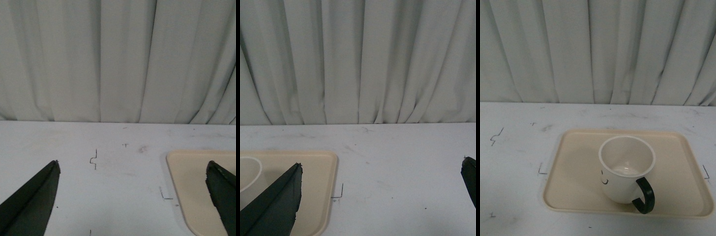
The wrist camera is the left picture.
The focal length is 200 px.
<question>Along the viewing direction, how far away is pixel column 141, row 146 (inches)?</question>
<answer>20.5 inches</answer>
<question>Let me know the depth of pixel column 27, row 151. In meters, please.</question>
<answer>0.488 meters</answer>
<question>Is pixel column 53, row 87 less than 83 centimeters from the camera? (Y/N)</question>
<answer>Y</answer>
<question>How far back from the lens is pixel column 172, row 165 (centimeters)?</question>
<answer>46.4 centimeters</answer>
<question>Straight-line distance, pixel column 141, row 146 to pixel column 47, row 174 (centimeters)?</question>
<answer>44.9 centimeters</answer>
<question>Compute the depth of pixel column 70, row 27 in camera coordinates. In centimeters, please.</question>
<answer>43.4 centimeters</answer>
